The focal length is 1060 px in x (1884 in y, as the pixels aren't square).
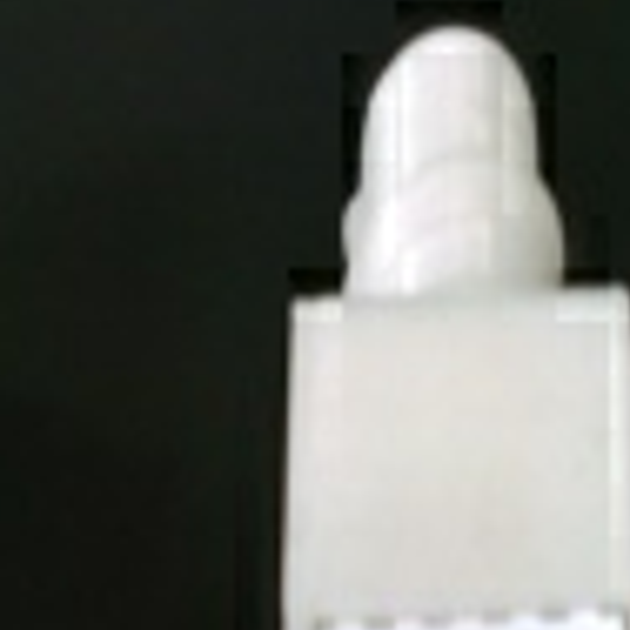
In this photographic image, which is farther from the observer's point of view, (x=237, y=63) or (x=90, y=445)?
(x=237, y=63)

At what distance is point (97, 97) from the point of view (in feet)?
0.500

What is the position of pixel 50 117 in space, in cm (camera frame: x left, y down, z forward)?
(3.6, -1.5, 15.2)

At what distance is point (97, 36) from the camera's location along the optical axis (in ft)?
0.516

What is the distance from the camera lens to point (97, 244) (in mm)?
142

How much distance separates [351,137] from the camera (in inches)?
5.77

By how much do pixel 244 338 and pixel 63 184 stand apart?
1.17 inches

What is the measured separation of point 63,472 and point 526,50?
0.071m

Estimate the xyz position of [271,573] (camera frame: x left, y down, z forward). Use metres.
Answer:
(0.005, 0.017, 0.122)

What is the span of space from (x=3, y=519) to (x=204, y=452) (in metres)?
0.024

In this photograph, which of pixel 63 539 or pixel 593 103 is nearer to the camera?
pixel 63 539

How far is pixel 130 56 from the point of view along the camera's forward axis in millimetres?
155

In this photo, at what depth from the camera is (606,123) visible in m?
0.144

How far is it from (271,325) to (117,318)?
20 millimetres

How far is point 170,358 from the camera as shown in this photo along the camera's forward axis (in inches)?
5.30

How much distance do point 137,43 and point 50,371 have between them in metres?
0.034

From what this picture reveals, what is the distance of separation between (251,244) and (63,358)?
25 millimetres

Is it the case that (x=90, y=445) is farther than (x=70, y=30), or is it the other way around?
(x=70, y=30)

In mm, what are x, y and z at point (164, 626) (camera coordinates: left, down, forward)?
(17, 20, 120)

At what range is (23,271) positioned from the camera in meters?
0.142

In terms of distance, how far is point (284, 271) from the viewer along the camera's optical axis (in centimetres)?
13.8
